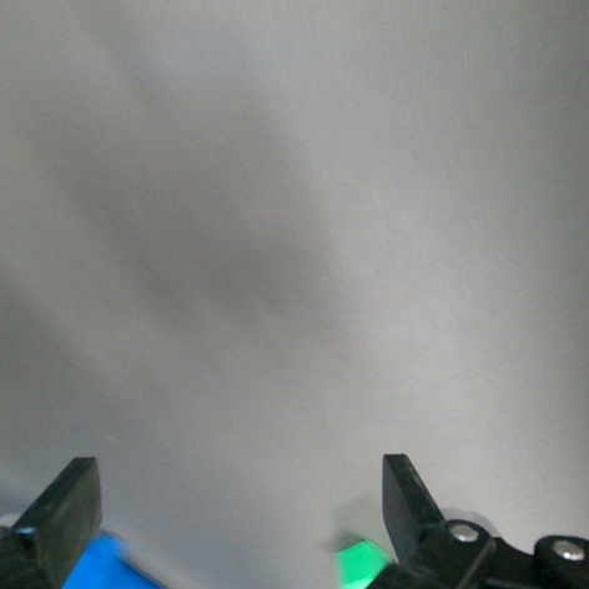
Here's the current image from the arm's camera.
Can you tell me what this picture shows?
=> It shows a smooth grey surface with soft shadows, two black gripper fingers at the bottom, and partly visible bright green and blue objects beside them.
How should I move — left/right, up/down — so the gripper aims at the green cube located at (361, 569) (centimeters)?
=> right: 9.0 centimetres, down: 20.3 centimetres
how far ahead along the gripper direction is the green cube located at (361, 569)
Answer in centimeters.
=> about 25.8 centimetres
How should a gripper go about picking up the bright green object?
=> Open the jaws around it, close them gently on opposite sides, and lift it slowly.
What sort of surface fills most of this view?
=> A smooth, dull silvery-grey surface
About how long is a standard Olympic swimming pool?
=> 50 metres
